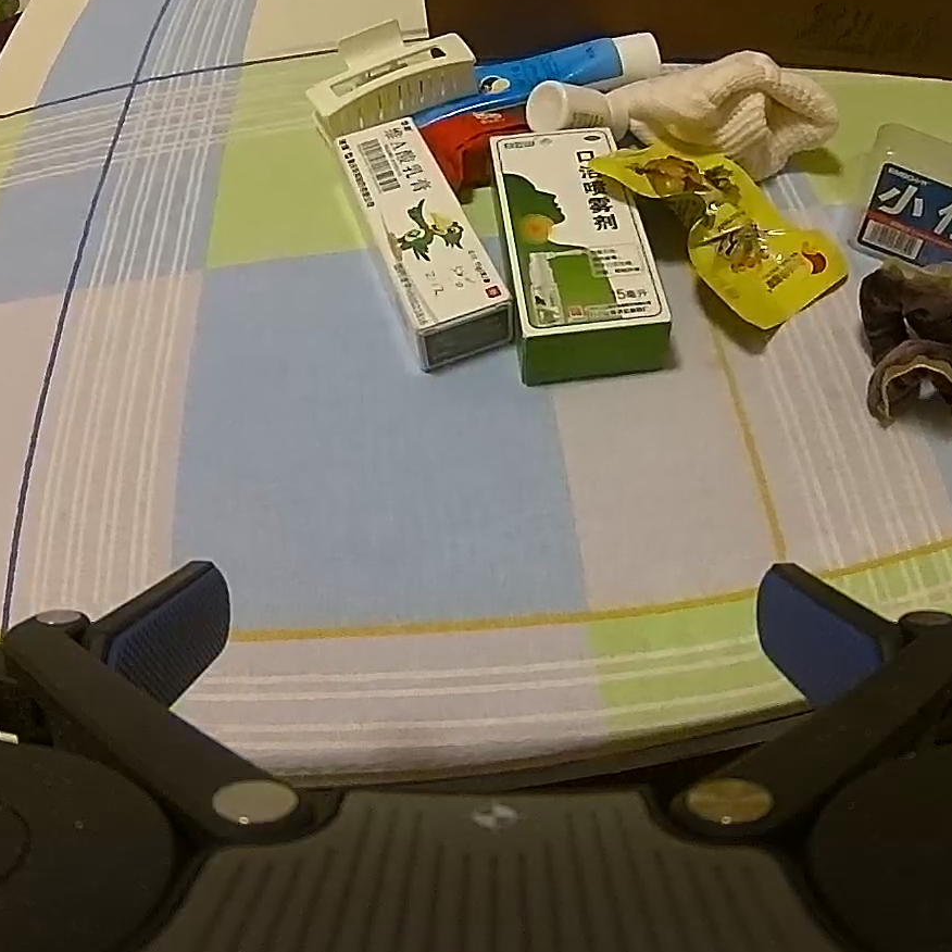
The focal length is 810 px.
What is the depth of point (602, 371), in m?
0.309
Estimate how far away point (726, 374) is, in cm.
31.3
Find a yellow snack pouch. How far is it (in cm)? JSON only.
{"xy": [761, 262], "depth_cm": 33.4}
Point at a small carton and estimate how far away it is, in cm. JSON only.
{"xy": [591, 302], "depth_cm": 29.8}
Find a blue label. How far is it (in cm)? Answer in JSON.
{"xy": [917, 218], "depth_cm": 31.5}
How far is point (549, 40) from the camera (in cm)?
42.3
